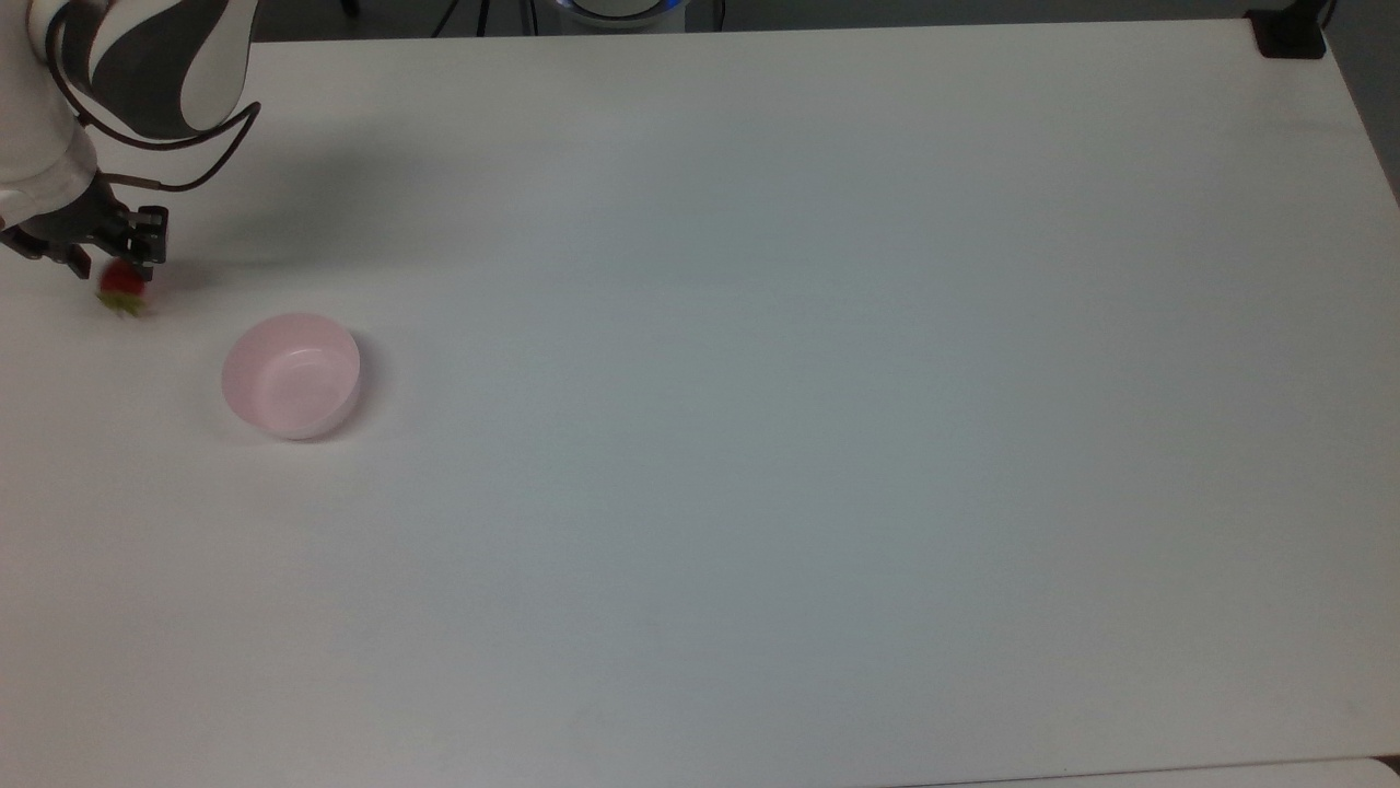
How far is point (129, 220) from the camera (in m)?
0.816
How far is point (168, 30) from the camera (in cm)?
63.5
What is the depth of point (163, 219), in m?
0.829
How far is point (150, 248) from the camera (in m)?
0.847
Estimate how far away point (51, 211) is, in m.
0.741
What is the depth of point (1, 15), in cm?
61.0
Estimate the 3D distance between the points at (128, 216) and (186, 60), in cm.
23.5
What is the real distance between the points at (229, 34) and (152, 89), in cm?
6.3
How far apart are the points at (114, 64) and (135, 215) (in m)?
0.217
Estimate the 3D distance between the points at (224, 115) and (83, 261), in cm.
31.3
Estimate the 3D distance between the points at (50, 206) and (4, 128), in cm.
9.5
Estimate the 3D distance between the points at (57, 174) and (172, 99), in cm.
13.0
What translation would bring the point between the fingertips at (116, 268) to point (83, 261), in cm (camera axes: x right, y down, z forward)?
-2.2, -0.5, -1.3
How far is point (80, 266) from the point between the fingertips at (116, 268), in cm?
2.9
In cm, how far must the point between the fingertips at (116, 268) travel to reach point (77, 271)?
3.2
